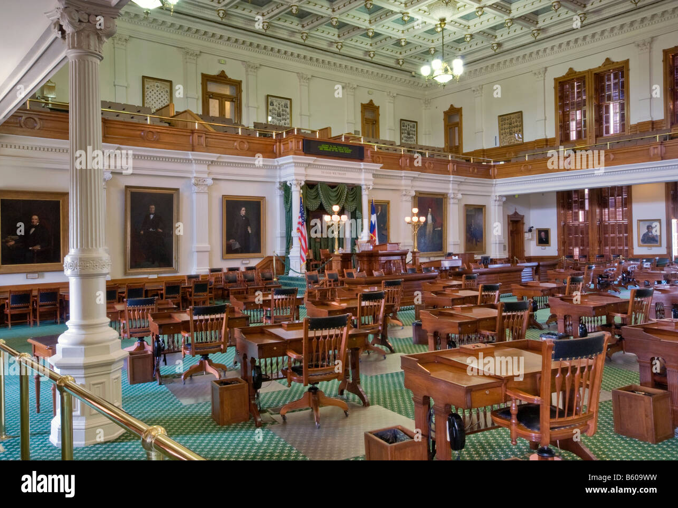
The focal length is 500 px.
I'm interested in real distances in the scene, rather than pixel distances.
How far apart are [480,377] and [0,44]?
22.8 ft

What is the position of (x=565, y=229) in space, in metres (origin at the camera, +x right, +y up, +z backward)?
(10.79, 1.15, -23.97)

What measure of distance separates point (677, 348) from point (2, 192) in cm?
1408

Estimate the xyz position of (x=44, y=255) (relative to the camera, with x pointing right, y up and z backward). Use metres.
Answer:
(-7.65, -0.05, -13.09)

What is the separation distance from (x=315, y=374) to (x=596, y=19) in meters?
23.0

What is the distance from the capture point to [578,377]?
10.9 ft

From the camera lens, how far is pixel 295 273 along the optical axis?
55.3 ft

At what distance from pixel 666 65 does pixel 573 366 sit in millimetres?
21767

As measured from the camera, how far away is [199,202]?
15867 mm

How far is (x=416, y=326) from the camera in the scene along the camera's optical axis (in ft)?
28.6

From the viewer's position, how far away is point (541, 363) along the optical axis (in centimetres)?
362

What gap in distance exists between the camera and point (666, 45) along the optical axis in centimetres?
2031

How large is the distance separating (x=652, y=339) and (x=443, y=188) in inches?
703

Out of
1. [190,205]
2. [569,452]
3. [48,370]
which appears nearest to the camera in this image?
[48,370]

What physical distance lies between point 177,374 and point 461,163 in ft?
59.5

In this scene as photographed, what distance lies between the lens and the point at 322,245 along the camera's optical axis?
19.3 m

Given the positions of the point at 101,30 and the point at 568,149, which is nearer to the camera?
the point at 101,30

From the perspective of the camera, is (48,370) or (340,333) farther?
(340,333)

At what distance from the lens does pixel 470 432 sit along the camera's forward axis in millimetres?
3820

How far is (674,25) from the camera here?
65.6ft

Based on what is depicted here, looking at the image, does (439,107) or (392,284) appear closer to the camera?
(392,284)

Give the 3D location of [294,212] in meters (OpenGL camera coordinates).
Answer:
(-1.49, 1.41, -17.03)

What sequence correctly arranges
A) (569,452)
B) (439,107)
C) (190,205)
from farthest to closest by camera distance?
(439,107) → (190,205) → (569,452)
